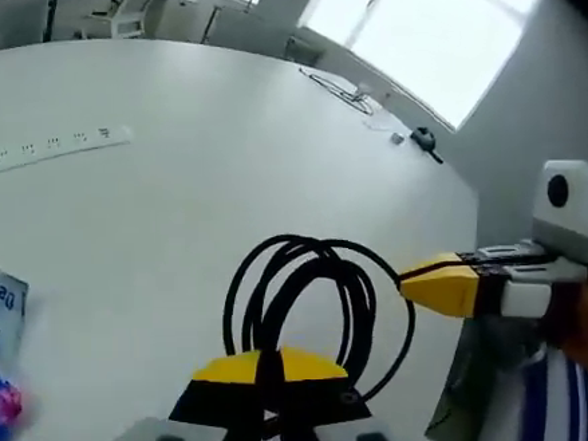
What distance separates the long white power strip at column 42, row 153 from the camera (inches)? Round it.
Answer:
Approximately 10 inches.
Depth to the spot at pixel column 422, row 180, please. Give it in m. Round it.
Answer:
Approximately 0.92 metres.
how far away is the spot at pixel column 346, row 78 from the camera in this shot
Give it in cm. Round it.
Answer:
Approximately 217 centimetres.
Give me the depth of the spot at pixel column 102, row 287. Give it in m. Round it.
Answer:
Approximately 0.21 metres.
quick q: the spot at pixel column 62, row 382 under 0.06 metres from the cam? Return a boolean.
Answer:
False
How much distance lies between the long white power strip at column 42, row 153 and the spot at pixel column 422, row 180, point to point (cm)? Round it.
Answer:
Approximately 103 centimetres.
